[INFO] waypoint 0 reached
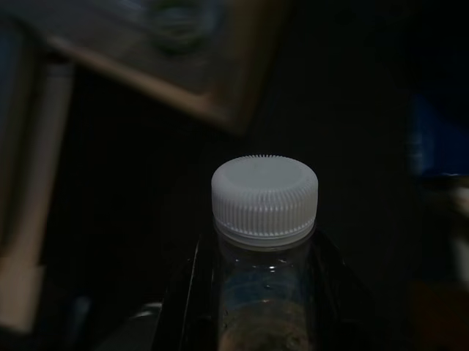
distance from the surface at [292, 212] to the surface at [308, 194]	0.3 inches
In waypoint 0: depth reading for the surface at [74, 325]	18.6 inches
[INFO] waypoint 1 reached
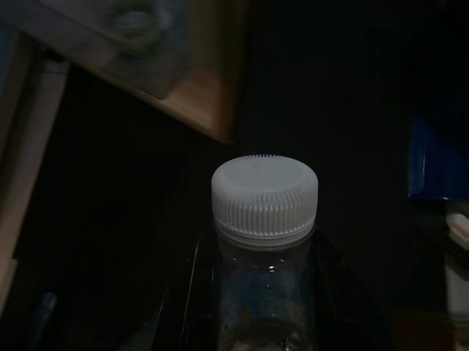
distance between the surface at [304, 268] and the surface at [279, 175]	1.0 inches
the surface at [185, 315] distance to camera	2.6 inches
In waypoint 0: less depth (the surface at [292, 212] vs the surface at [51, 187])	The surface at [292, 212]
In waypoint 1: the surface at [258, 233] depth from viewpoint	2.8 inches
